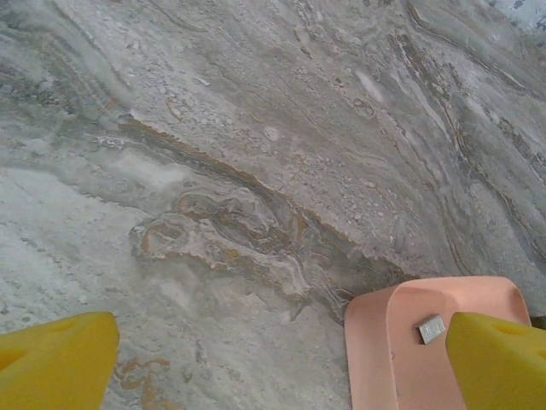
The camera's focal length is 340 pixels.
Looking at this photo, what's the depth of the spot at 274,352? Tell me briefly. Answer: Estimated at 18.2 centimeters.
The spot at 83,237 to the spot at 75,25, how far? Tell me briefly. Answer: Best guess: 11.6 centimeters.
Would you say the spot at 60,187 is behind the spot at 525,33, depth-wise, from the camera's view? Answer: no
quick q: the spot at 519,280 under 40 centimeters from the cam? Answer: yes
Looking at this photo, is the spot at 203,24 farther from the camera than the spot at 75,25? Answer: yes
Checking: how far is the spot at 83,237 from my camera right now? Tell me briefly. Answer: Looks like 15.4 centimeters.
